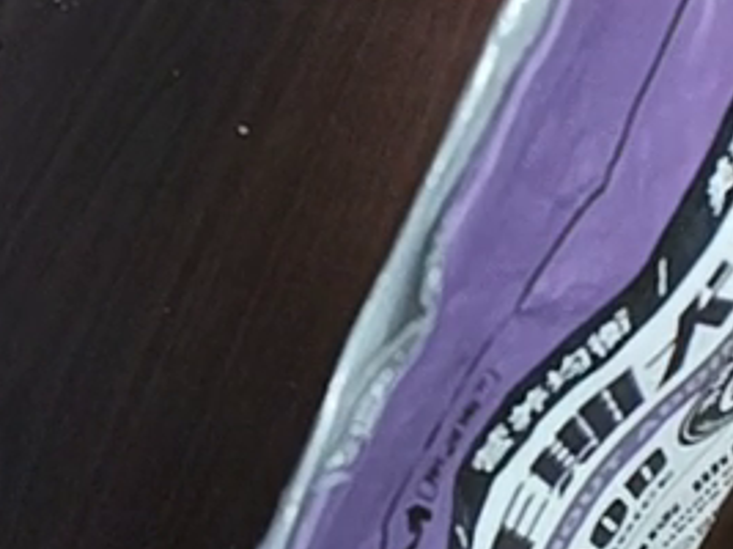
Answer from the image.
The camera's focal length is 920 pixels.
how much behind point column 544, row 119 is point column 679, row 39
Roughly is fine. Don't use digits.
twenty-one millimetres

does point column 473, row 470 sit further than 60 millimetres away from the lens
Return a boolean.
true

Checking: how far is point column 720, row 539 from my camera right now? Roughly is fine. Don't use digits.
three hundred fifty-eight millimetres

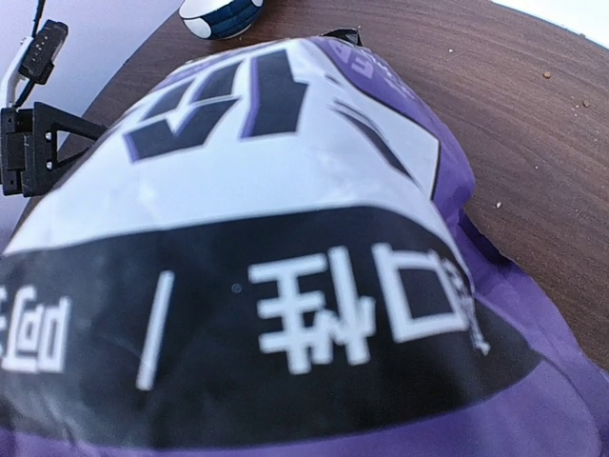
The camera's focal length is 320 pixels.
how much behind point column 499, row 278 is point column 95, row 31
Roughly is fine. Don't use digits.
two hundred twelve millimetres

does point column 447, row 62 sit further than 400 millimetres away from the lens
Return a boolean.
false

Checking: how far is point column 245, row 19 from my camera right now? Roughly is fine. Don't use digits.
three hundred forty-four millimetres

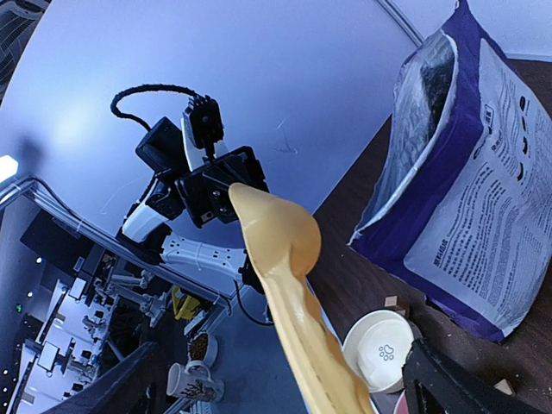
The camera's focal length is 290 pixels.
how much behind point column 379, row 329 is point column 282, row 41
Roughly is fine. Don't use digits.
two hundred forty-seven millimetres

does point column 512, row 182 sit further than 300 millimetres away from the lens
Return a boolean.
false

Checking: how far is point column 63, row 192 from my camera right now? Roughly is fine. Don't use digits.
six hundred fifty-eight millimetres

